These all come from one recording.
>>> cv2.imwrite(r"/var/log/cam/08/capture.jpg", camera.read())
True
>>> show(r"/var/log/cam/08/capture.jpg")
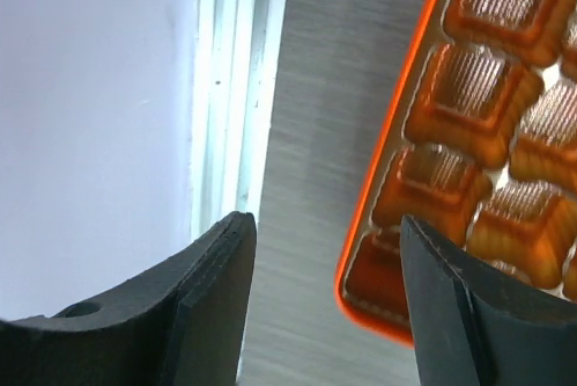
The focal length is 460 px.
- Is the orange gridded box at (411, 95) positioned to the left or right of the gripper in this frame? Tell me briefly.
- The answer is right.
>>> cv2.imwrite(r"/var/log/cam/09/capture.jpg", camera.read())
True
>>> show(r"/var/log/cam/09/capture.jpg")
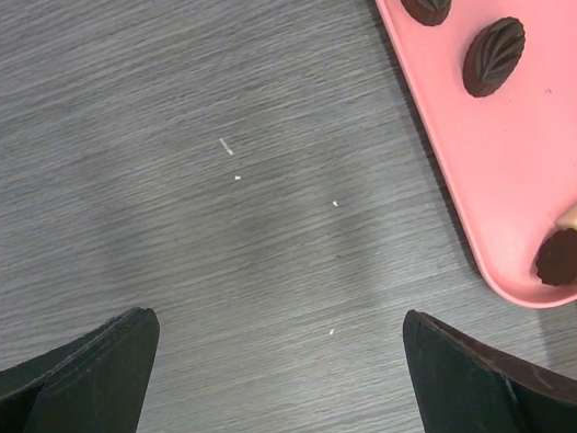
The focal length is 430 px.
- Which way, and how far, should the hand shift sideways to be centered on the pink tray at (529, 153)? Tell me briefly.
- Roughly 13.0 centimetres right.
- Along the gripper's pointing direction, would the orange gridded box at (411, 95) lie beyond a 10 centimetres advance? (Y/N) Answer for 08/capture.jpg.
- N
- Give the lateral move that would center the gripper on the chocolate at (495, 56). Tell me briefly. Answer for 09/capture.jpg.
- I'd say 10.4 centimetres right.
